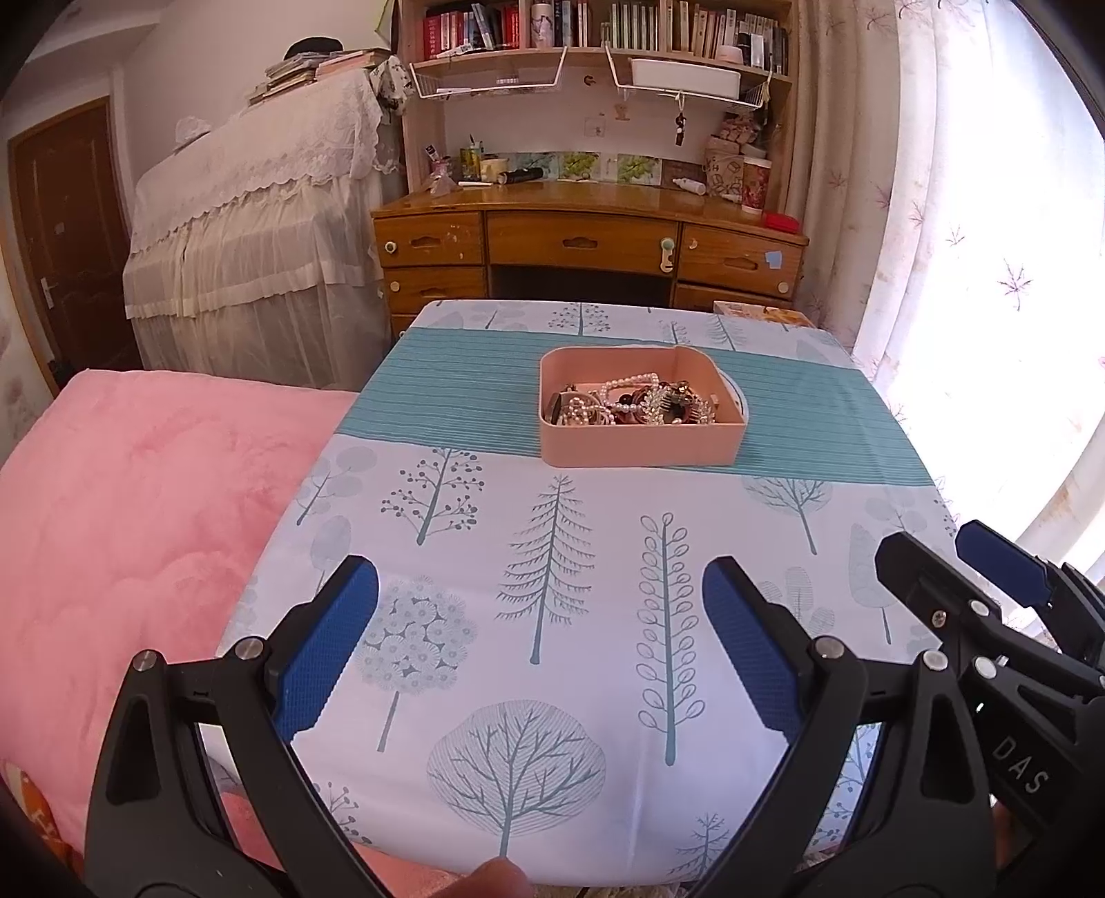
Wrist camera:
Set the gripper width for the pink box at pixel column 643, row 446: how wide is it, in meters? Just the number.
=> 0.188
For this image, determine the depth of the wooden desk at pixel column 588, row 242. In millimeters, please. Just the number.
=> 1010
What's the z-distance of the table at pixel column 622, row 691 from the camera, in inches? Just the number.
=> 8.7
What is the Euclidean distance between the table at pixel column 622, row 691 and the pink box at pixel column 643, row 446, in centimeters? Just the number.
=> 19.6
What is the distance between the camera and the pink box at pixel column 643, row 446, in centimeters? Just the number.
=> 34.7
